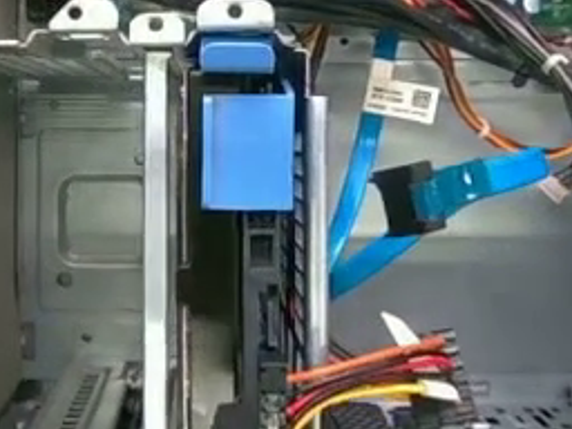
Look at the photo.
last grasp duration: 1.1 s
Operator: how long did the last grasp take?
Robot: The last grasp took 1.1 s.
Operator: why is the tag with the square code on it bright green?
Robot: It's not green, it's white.
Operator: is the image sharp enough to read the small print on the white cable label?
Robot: No, the image is too soft and low-res to read the small print.
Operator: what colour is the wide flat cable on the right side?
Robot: Bright blue
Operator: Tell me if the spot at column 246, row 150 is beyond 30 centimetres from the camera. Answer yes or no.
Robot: No
